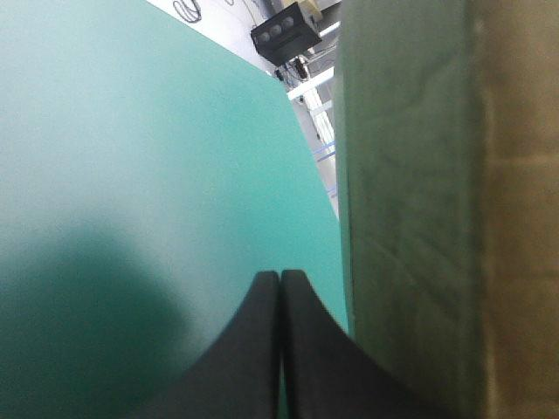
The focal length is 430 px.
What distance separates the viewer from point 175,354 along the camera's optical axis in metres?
0.34

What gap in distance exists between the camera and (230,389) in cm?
6.6

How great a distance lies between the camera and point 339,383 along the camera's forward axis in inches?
2.63

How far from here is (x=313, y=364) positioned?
2.87 inches

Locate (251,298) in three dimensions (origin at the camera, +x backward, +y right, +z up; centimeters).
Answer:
(-9.9, -0.6, -2.5)

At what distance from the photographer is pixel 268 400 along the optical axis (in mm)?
63

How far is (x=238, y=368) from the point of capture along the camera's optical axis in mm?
72

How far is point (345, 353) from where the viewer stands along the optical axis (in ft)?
0.25

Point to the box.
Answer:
(419, 219)

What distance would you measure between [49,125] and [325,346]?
31.5 centimetres

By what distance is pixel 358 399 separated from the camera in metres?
0.06

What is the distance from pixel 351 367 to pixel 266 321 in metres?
0.02

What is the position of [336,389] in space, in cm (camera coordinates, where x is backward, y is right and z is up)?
(-6.5, 0.9, -3.0)

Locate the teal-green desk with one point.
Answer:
(132, 130)
